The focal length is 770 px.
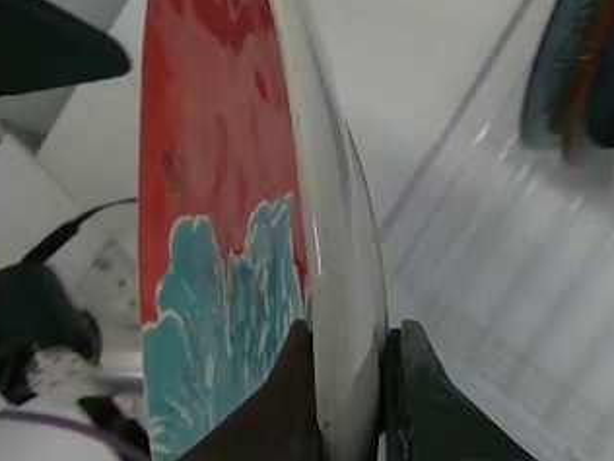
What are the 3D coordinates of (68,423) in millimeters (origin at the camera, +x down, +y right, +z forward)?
(154, -189, 626)

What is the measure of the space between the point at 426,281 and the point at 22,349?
261 millimetres

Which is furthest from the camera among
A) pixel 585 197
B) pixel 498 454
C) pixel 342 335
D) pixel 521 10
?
pixel 521 10

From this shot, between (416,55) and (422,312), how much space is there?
0.607ft

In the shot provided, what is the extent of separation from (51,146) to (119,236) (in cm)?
14.2

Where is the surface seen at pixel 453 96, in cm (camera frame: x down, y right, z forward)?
(-9.3, 10.2, 52.6)

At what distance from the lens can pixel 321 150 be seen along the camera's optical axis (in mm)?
103

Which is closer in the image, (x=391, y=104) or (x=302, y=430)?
(x=302, y=430)

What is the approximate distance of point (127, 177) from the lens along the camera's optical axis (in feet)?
2.250

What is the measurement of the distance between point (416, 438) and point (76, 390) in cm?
48.1

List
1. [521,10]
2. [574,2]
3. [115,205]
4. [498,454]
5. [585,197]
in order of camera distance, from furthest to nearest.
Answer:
1. [115,205]
2. [521,10]
3. [585,197]
4. [574,2]
5. [498,454]

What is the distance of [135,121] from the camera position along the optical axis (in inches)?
27.33

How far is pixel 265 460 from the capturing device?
0.082 meters

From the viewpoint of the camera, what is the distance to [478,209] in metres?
0.501

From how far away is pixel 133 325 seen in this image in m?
0.606

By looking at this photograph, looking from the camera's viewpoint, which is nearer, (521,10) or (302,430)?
(302,430)

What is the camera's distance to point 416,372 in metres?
0.112

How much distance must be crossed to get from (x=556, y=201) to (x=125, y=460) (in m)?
0.385

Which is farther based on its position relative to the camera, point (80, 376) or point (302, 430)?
point (80, 376)

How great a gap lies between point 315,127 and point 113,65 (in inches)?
7.62

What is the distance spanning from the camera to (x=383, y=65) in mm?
562

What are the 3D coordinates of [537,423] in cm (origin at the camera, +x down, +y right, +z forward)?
(11.7, 14.0, 45.8)

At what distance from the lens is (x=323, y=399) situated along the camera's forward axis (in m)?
0.102
